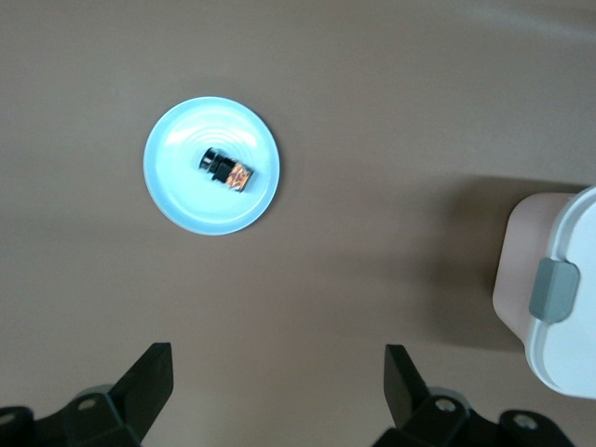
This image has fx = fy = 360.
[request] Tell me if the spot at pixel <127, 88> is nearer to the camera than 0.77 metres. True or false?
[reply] true
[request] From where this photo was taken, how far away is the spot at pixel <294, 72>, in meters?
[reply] Maybe 0.482 metres.
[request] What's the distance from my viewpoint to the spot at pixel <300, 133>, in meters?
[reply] Roughly 0.496 metres from the viewpoint.
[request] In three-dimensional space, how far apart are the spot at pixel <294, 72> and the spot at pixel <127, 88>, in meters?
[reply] Around 0.230 metres.
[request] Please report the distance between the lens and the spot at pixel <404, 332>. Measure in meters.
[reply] The camera is 0.544 metres from the spot at pixel <404, 332>.
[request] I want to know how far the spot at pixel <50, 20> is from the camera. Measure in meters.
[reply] Around 0.477 metres.
